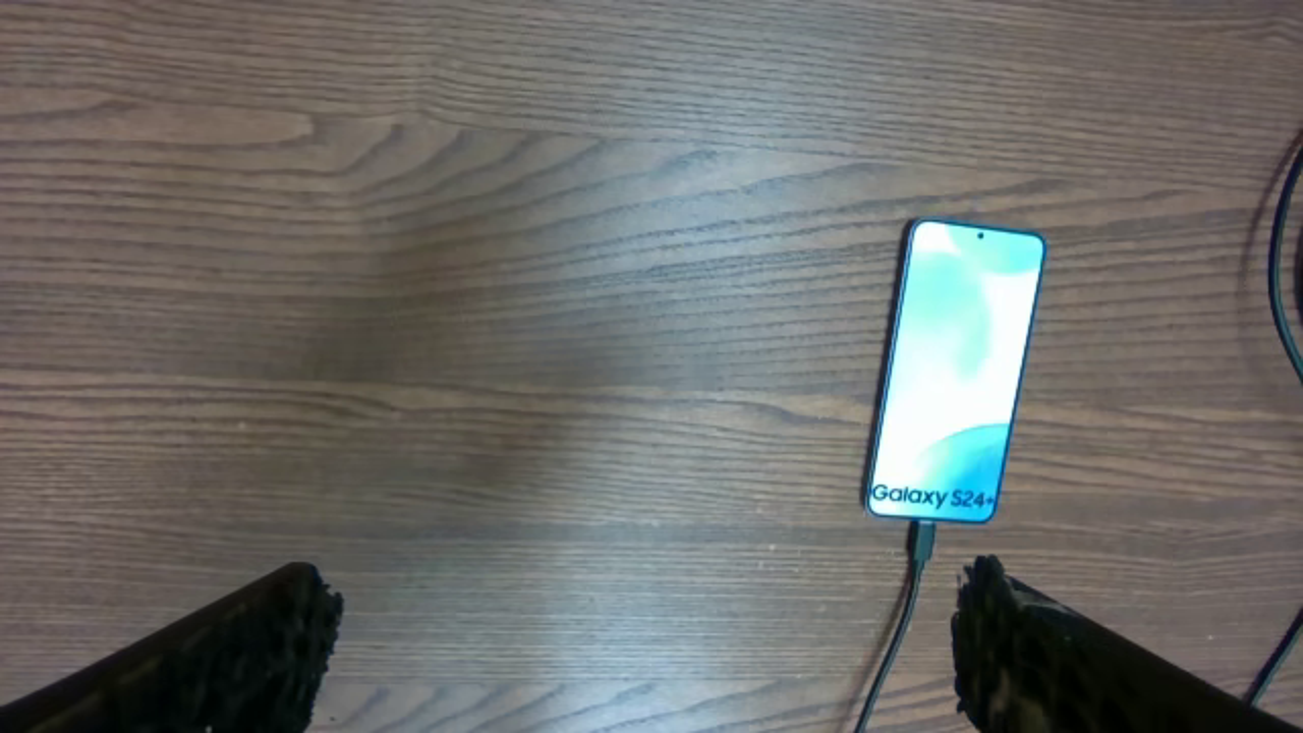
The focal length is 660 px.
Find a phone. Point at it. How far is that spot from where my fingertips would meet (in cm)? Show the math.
Where the fingertips would meet: at (646, 602), depth ≈ 9.5 cm
Phone: at (974, 265), depth ≈ 33.7 cm
Ahead = object depth - fingertip depth = 33.7 - 9.5 = 24.2 cm
Right of the fingertips ≈ 16.5 cm
Down from the fingertips ≈ -8.6 cm
Straight-line distance = sqrt(ahead^2 + right^2 + down^2) = sqrt(24.2^2 + 16.5^2 + (-8.6)^2) = 30.5 cm
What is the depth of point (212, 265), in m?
0.304
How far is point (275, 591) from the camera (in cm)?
8.3
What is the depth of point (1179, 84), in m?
0.345
